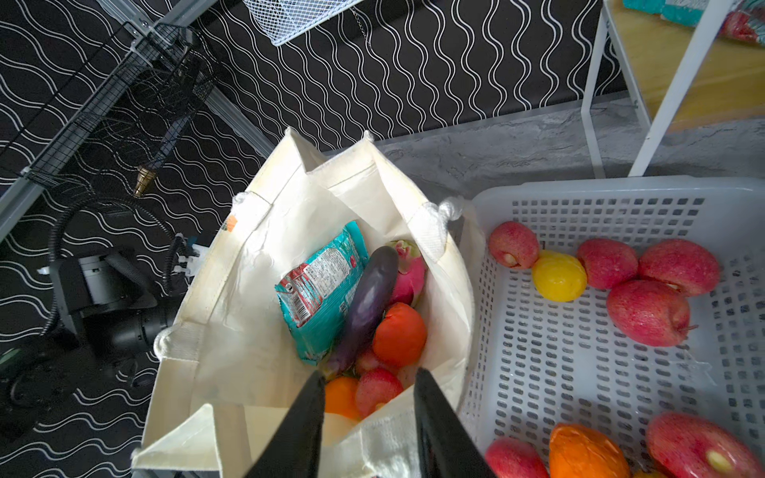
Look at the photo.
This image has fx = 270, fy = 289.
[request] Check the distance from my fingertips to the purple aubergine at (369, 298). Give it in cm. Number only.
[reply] 24.8
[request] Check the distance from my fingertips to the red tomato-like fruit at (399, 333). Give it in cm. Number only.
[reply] 24.4
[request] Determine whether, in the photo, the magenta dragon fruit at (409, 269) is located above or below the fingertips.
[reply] above
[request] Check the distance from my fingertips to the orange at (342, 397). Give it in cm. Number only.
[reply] 29.0
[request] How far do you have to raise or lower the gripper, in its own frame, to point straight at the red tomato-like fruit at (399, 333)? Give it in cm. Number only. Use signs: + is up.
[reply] -16.3
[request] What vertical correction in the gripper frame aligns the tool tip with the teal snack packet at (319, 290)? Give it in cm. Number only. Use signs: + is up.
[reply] -13.9
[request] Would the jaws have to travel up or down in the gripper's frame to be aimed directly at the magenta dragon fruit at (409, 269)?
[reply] down
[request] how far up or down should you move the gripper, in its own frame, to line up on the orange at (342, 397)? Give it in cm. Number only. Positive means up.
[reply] -24.3
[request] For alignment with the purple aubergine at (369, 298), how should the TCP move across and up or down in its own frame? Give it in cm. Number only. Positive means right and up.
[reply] (0.2, -13.7)
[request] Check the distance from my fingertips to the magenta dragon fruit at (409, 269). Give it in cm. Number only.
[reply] 29.4
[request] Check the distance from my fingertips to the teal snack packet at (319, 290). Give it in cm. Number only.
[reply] 27.4
